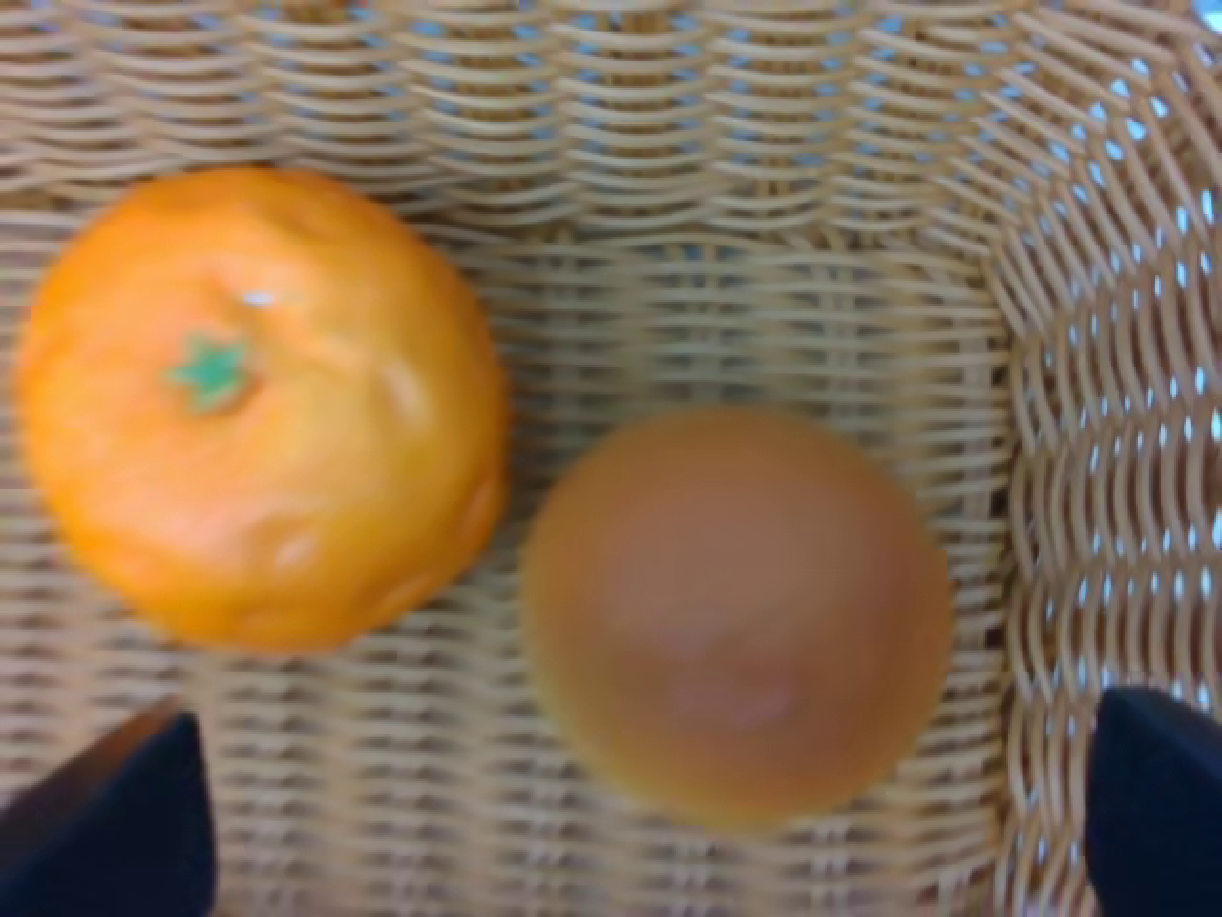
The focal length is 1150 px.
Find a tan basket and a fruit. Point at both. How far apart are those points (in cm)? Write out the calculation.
Tan basket: at (923, 224), depth ≈ 21.7 cm
Fruit: at (264, 405), depth ≈ 16.1 cm
Offset across the image ≈ 11.3 cm
Depth offset = 21.7 − 16.1 = 5.6 cm
Distance = √(offset across the image² + depth offset²) = √(11.3² + 5.6²) = 12.6 cm
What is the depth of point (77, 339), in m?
0.167
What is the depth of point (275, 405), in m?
0.161
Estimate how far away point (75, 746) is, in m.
0.218
